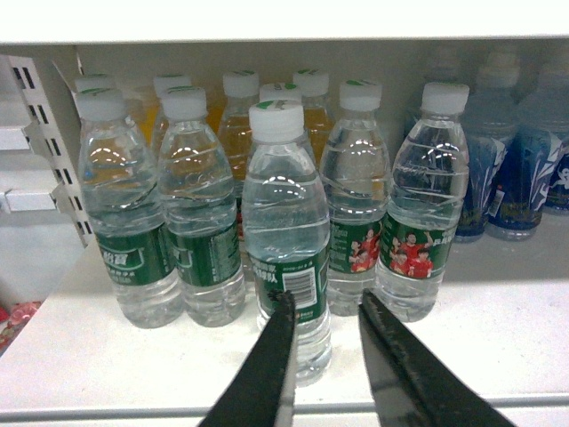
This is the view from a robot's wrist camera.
[request] which of the surface at (372, 139) and the surface at (444, 80) does the camera see from farther away
[reply] The surface at (444, 80)
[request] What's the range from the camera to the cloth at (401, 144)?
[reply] Not in frame
[request] Where in the image can you see a white shelf?
[reply] (498, 338)
[request] Say the depth of the surface at (97, 63).
[reply] 45.2 centimetres
